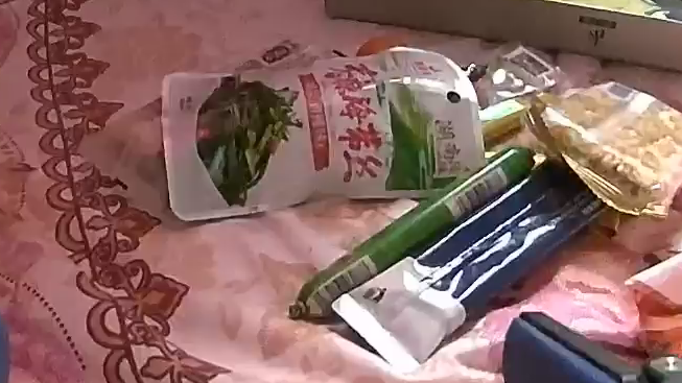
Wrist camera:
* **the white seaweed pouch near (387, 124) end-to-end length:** 0.156 m.
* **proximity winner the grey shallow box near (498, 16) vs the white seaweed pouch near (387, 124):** The white seaweed pouch.
